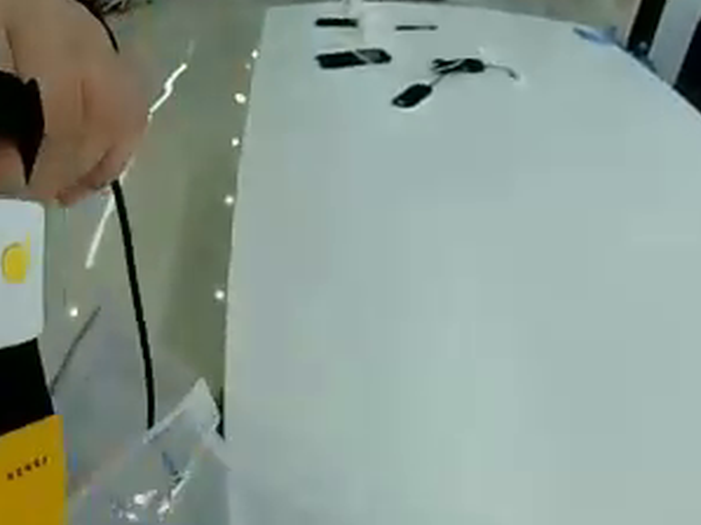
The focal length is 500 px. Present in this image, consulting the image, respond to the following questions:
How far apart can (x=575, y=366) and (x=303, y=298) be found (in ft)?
1.051

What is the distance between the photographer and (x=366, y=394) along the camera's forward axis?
1.574 ft

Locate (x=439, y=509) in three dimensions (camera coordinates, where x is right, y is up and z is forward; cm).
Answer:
(7.7, -21.8, 39.4)

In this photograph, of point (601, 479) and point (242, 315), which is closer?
point (601, 479)

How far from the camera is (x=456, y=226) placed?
66.8cm

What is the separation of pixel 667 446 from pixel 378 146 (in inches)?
24.41

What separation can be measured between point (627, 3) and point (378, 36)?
508.1 cm

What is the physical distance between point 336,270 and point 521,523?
1.174 feet

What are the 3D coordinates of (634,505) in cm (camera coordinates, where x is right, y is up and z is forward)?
(27.9, -22.9, 38.5)

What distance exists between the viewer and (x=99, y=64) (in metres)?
0.125

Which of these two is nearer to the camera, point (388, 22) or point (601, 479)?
point (601, 479)

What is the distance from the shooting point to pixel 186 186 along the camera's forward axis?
7.557ft

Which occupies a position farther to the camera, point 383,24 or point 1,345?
point 383,24

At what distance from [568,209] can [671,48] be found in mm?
2823

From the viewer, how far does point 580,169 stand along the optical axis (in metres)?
0.801

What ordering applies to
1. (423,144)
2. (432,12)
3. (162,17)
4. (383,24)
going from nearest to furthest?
(423,144) < (383,24) < (432,12) < (162,17)

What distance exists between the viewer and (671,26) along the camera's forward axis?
97.61 inches

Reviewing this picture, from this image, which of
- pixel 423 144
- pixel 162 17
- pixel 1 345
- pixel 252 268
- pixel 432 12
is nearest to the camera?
pixel 1 345

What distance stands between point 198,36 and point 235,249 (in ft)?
13.319

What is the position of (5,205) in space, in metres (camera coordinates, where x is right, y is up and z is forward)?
(-0.073, 0.016, 0.087)

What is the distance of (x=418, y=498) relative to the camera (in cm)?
40.2

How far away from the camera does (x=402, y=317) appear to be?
21.72 inches

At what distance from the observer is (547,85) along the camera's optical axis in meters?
1.073
